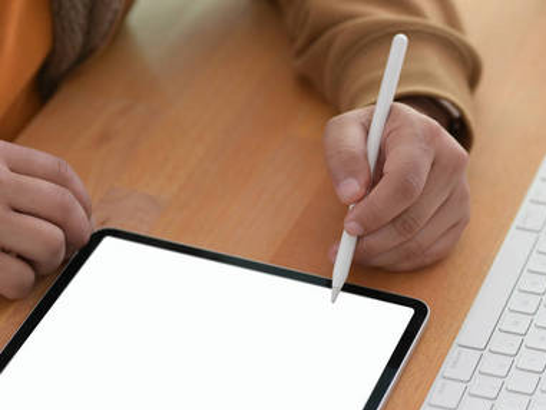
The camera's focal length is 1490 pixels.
How much length does the white stylus pen have?
=> About 15.5 cm
